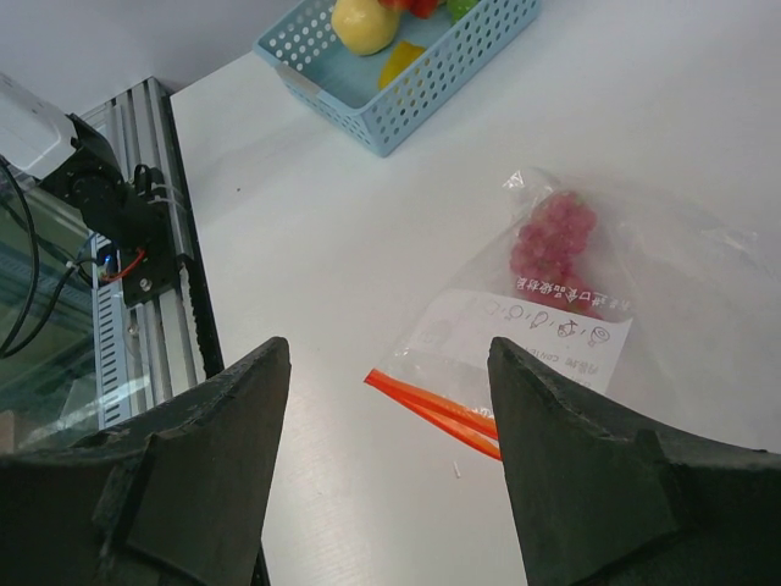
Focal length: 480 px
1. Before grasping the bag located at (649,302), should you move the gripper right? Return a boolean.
true
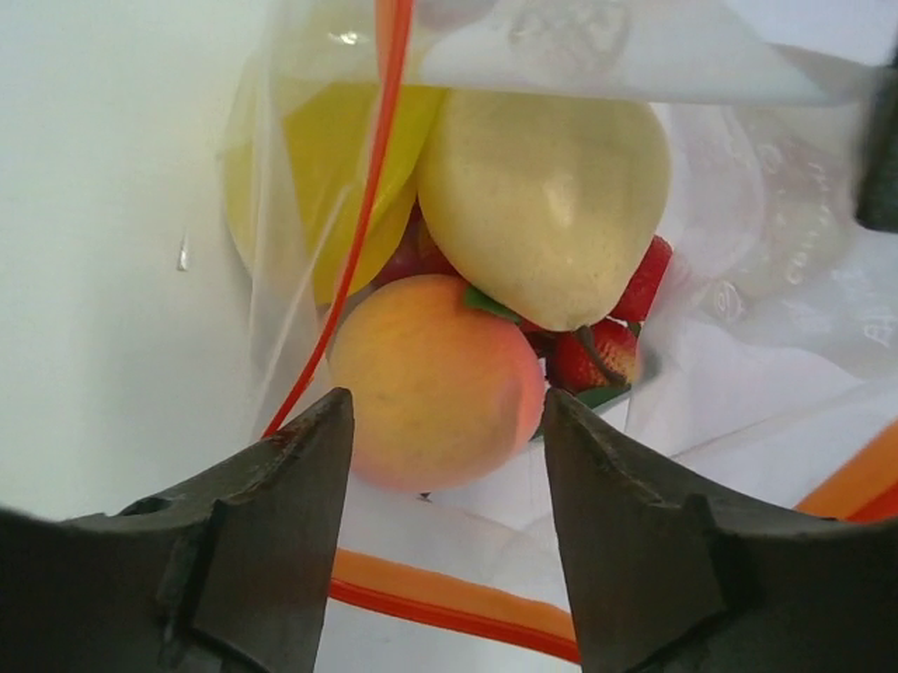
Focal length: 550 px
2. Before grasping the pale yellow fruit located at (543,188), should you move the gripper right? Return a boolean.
true
